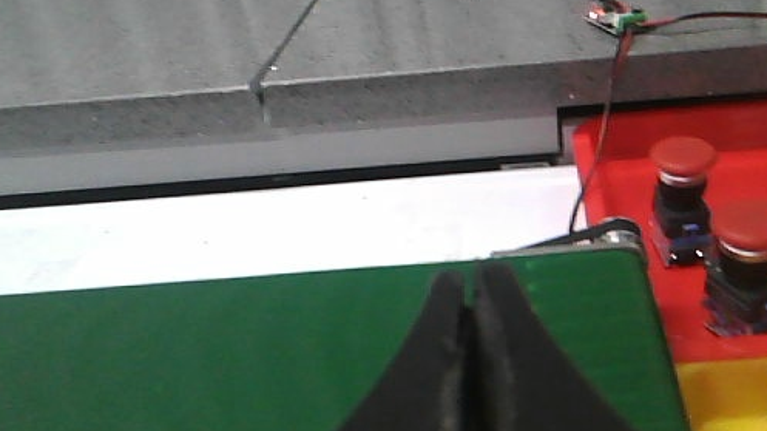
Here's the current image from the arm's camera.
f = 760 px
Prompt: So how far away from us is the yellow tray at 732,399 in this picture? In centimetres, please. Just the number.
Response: 36.9

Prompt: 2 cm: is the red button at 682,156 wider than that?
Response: Yep

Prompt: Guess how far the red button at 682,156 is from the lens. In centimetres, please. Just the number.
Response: 44.4

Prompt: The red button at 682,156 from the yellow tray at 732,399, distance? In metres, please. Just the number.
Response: 0.135

